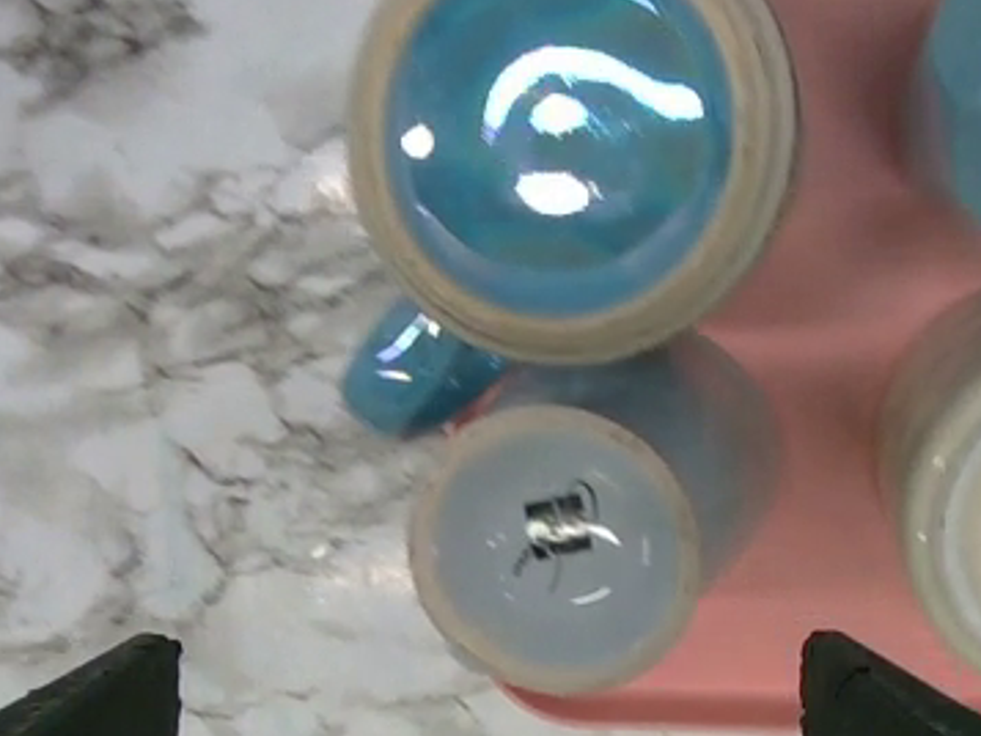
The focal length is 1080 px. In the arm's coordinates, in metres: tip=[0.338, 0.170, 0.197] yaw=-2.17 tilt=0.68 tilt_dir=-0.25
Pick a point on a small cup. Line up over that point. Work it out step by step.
Small cup: pixel (592, 503)
Going straight down, the gripper lands at: (612, 511)
Gap right in the picture ≈ -0.006 m
Gap up in the picture ≈ 0.001 m
Picture right, in the arm's axes = (cos(yaw), sin(yaw)) = (cos(-2.17), sin(-2.17)) = (-0.564, -0.826)
Picture up, in the arm's axes = (-sin(yaw), cos(yaw)) = (0.826, -0.564)
Move = gap right * picture right + gap up * picture up = -0.006 * (-0.564, -0.826) + 0.001 * (0.826, -0.564) = (0.004, 0.004) m
Goal = tip + move = (0.338, 0.170) + (0.004, 0.004) = (0.342, 0.174) m
Length of the move = sqrt(0.004^2 + 0.004^2) = 0.006 m
Lined up already (within 0.02 m)? 0.006 < 0.02, so yes
